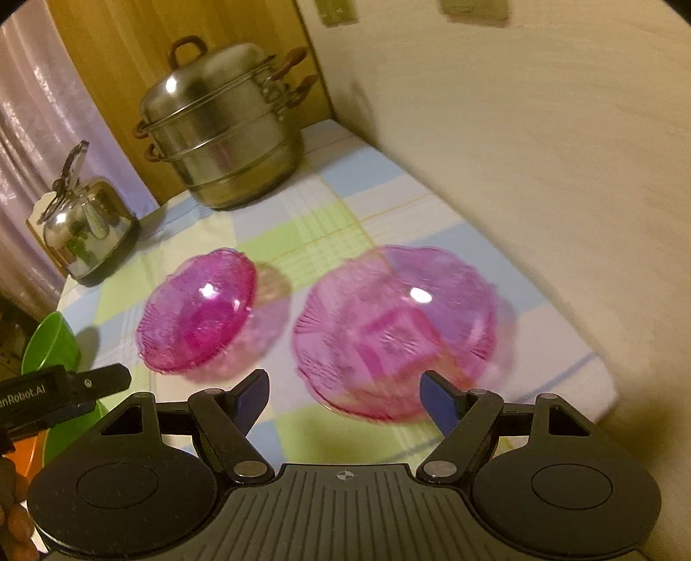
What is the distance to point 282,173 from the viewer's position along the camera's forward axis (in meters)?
0.544

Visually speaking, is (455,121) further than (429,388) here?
Yes

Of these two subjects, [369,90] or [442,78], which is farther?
[369,90]

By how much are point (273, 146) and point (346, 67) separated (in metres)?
0.215

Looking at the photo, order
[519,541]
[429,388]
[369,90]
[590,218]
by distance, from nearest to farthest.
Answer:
[519,541]
[429,388]
[590,218]
[369,90]

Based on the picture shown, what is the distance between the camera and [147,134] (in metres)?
0.506

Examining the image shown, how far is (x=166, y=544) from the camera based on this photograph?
33 millimetres

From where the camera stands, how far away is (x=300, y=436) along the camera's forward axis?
0.895 ft

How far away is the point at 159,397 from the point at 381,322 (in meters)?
0.289

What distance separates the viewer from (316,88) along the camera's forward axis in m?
0.660

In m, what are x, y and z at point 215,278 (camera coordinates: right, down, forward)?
(-0.172, -0.026, 0.408)

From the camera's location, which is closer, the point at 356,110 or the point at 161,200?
the point at 356,110

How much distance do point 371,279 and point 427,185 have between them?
0.723 feet

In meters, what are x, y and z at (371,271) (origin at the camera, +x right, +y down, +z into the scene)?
(0.027, -0.027, 0.332)

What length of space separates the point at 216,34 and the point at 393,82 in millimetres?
450

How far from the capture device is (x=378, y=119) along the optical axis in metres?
0.505

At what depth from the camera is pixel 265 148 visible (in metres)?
0.492

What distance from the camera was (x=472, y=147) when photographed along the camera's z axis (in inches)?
11.87

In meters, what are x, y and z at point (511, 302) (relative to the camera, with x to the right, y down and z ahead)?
(0.167, 0.005, 0.293)

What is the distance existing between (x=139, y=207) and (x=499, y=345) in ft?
2.776

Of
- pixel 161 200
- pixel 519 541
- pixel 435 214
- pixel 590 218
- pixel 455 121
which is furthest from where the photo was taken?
pixel 161 200

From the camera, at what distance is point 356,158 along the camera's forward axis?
55.1cm

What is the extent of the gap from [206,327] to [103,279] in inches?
16.58
